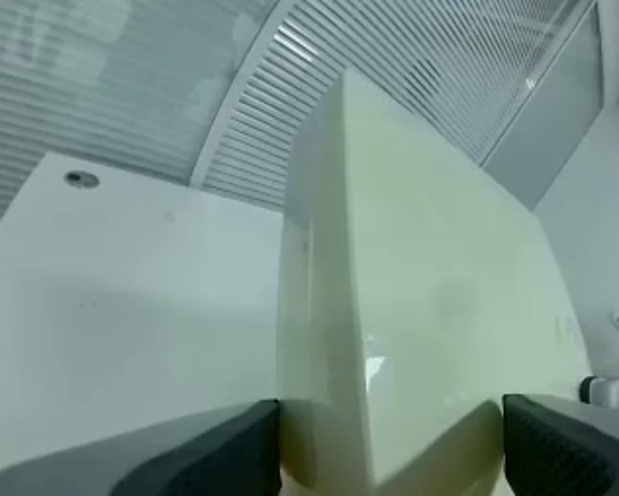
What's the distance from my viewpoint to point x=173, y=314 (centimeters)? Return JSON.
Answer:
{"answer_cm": 36.9}
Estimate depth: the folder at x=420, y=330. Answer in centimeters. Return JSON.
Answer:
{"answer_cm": 8.9}
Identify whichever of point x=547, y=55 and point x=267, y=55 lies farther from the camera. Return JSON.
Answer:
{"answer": "point x=547, y=55"}
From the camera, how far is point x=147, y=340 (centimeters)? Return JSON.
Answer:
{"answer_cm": 32.2}
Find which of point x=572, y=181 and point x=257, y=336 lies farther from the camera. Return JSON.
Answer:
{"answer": "point x=572, y=181"}
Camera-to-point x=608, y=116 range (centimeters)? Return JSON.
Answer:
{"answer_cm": 135.4}
